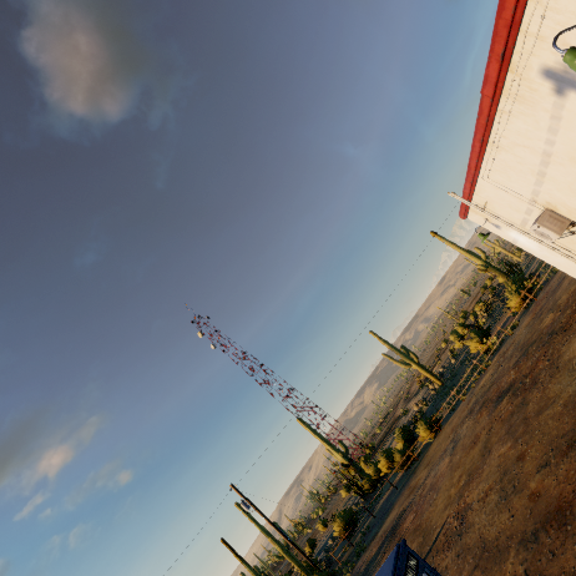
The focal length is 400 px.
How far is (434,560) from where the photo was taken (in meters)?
12.0

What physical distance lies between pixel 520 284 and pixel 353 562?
2152cm

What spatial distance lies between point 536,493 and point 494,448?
437 centimetres

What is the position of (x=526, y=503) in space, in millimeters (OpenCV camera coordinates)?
(5443, 4822, 8872)

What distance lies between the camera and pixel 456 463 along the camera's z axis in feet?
52.5

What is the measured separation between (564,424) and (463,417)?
12.8m

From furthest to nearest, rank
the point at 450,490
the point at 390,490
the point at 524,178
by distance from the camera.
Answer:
the point at 390,490, the point at 450,490, the point at 524,178

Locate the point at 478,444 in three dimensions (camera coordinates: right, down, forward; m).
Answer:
(7.26, 5.85, 14.85)

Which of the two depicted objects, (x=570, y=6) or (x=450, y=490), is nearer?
(x=570, y=6)

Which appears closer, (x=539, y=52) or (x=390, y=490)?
(x=539, y=52)

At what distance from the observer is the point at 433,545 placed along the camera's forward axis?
12.8m

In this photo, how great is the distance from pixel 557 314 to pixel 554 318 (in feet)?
0.82

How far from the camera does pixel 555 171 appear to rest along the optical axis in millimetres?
6348

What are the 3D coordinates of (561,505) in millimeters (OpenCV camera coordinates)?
(5312, 4162, 7515)

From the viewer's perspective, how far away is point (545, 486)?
27.9ft

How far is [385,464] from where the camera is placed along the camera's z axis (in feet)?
110

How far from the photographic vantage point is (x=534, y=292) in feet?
73.7

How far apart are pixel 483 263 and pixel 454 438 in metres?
27.2

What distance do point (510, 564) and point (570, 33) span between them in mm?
9279

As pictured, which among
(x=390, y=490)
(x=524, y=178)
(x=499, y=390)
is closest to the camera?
(x=524, y=178)

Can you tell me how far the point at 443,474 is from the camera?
1701cm

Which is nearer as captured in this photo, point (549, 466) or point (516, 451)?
point (549, 466)

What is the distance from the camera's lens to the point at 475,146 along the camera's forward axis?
7.15 metres
